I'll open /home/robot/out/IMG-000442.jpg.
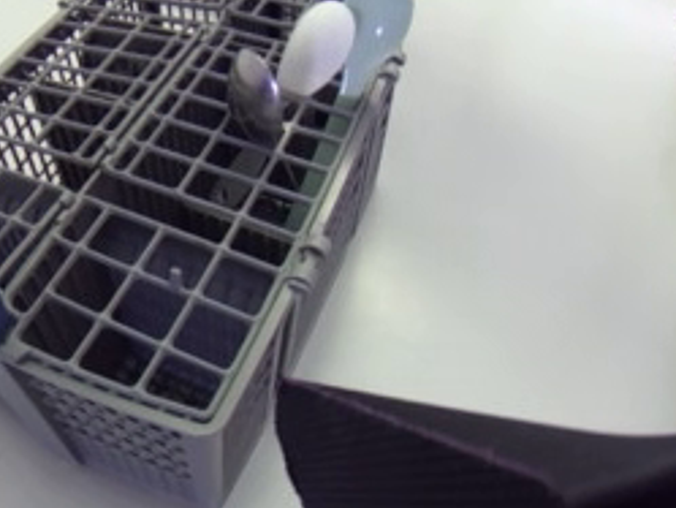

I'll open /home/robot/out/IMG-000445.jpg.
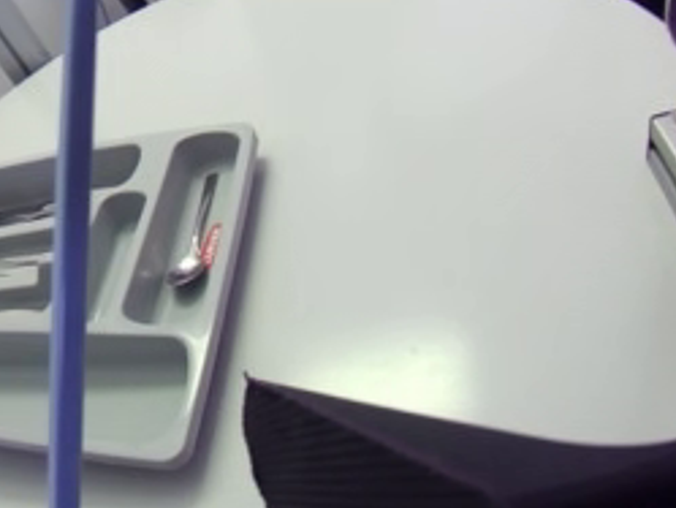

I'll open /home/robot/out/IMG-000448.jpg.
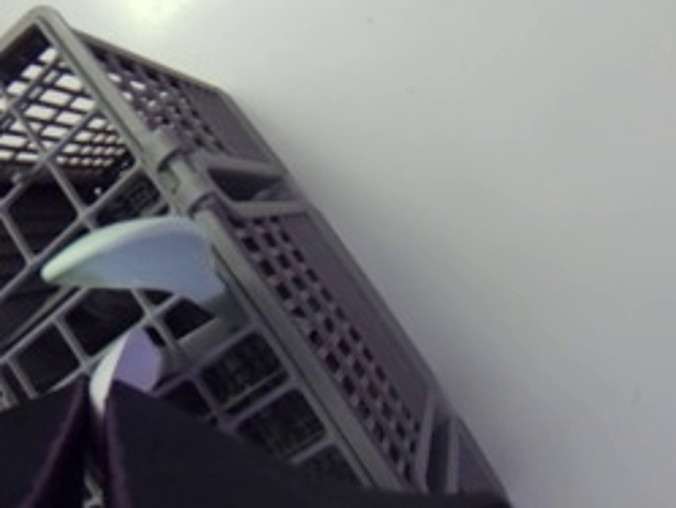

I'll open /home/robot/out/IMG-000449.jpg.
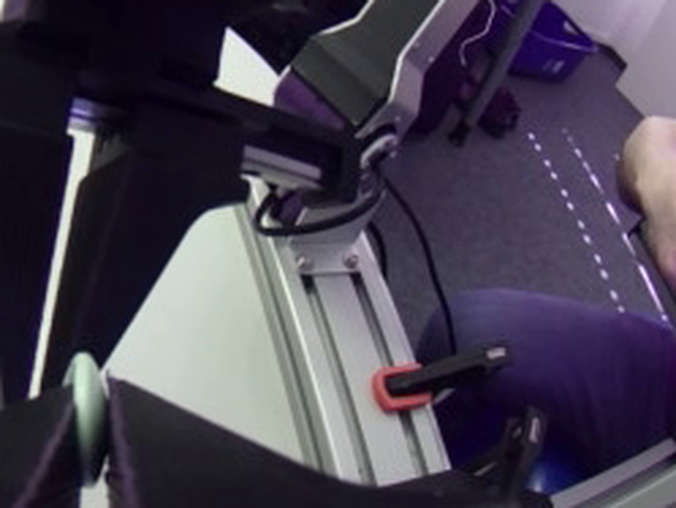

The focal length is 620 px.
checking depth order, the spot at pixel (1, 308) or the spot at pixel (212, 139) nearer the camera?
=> spot at pixel (1, 308)
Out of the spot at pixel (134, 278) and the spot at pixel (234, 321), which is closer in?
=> spot at pixel (134, 278)
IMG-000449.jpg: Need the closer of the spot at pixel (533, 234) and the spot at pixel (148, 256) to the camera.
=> spot at pixel (148, 256)
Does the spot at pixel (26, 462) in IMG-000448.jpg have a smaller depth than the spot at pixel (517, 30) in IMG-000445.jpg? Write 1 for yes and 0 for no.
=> 1
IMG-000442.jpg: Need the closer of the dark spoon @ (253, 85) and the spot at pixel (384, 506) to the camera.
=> spot at pixel (384, 506)
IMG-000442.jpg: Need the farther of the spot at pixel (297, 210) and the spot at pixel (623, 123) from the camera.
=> spot at pixel (623, 123)
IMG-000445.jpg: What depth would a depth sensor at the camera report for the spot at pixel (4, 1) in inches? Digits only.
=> 28.8
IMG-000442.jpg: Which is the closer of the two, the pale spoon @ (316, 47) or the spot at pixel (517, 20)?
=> pale spoon @ (316, 47)
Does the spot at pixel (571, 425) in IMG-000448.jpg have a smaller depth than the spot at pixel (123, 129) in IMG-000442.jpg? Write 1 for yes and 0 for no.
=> 0
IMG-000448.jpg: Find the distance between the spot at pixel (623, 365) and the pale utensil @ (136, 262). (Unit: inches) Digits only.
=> 7.9
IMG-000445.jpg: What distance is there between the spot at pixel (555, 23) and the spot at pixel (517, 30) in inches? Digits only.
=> 1.6
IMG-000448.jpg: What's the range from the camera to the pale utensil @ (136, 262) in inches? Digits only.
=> 4.0
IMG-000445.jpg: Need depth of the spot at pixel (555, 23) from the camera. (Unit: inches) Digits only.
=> 20.5
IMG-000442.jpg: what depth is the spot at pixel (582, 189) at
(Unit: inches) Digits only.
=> 15.0
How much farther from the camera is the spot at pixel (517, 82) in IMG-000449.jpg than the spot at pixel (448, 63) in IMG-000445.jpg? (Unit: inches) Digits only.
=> 81.9
